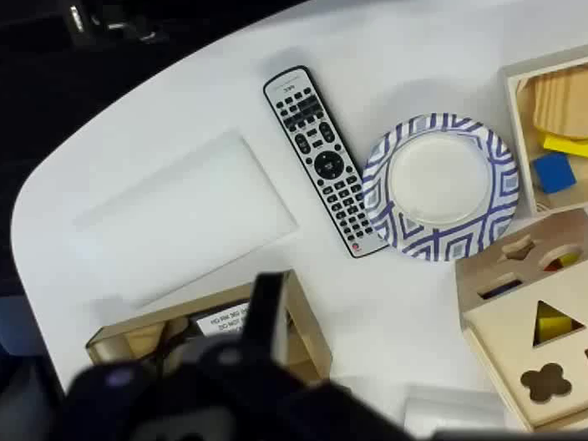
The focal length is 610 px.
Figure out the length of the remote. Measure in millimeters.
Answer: ~204 mm
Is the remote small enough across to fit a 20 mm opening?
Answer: no
